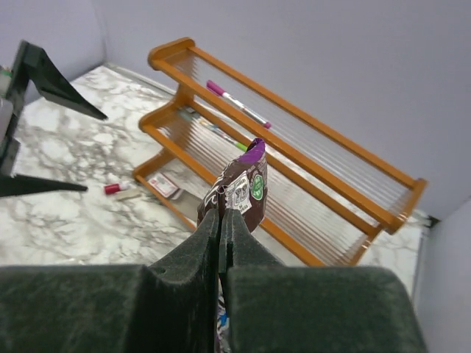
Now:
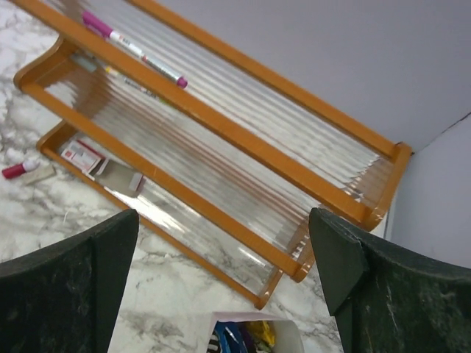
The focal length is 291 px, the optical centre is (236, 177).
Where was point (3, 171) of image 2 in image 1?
[104, 187]
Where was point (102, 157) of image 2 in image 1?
[178, 188]
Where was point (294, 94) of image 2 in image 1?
[341, 141]
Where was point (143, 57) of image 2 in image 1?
[243, 108]
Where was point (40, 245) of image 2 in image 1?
[121, 246]
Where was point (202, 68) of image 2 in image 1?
[279, 119]
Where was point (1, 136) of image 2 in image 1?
[105, 163]
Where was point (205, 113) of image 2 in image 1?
[281, 145]
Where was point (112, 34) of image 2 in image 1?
[224, 93]
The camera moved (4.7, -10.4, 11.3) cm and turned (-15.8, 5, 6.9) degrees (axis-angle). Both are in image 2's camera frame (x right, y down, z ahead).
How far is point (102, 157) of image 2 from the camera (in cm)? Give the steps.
In image 1: (178, 188)
Lens distortion: small
Without the rotation = (178, 188) rotated by (15.8, -5, -6.9) degrees = (146, 115)
Shift in x = 146 - 102 = 44 px
Pixels from centre = 146 - 236 = -90 px
Depth = (focal length · move right - pixels from centre · move ahead) / shift = (291 · 4.7 - (-90) · 11.3) / 44 = (1367.7 - (-1017)) / 44 = 2384.7 / 44 = 54.2 cm
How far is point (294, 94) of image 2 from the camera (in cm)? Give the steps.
In image 1: (341, 141)
Lens distortion: small
Without the rotation = (341, 141) rotated by (15.8, -5, -6.9) degrees = (310, 45)
Shift in y = 45 - 94 = -49 px
Pixels from centre = 45 - 177 = -132 px
Depth = (focal length · move down - pixels from centre · move ahead) / shift = (291 · (-10.4) - (-132) · 11.3) / (-49) = (-3026.4 - (-1491.6)) / (-49) = -1534.8 / (-49) = 31.3 cm
